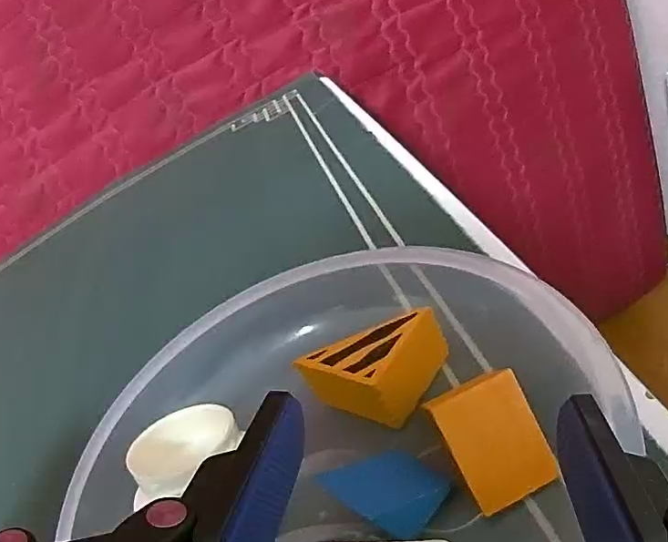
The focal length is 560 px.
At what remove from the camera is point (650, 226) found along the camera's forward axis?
94.9 cm

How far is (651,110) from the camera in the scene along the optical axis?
2.753 ft

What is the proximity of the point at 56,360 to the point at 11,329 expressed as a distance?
0.452 ft

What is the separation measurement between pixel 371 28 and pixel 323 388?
58.8 cm

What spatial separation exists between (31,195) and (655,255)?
3.611ft

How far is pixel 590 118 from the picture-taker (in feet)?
2.673

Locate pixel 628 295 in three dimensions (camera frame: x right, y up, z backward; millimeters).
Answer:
(587, -53, -1017)

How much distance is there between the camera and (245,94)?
69.8 centimetres

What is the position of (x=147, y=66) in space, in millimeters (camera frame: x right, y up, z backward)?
(-245, 255, -655)

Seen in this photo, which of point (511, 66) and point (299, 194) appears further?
point (511, 66)

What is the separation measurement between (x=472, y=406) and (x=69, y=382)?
299mm

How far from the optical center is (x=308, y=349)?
10.35 inches

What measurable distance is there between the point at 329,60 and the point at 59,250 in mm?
408

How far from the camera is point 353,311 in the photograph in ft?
0.867

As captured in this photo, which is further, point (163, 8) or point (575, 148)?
point (575, 148)

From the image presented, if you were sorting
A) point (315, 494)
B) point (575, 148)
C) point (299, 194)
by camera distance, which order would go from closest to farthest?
1. point (315, 494)
2. point (299, 194)
3. point (575, 148)

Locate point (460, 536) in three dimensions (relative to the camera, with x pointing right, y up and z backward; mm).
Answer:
(39, -89, -168)

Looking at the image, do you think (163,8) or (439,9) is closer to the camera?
(163,8)

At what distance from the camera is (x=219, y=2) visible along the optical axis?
63.7cm

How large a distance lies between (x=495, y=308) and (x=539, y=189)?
70.0 cm

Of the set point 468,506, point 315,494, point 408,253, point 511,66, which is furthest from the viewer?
point 511,66

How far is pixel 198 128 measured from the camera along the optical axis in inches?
27.72

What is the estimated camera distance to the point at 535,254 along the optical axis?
0.910 meters
